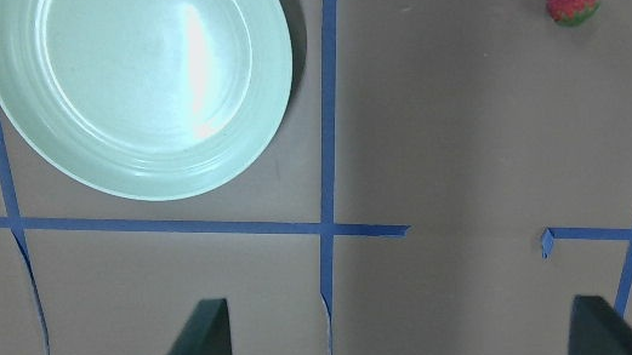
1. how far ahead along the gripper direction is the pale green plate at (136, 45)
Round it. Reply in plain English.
Along the tool axis, the pale green plate at (136, 45) sits beyond the tool tip by 9 in.
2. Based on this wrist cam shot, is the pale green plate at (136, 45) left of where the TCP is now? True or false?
true
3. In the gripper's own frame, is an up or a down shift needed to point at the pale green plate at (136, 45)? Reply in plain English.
To aim directly at the pale green plate at (136, 45), the end effector must shift, in its own frame, up.
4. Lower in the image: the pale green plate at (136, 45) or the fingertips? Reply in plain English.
The fingertips are lower in the image.
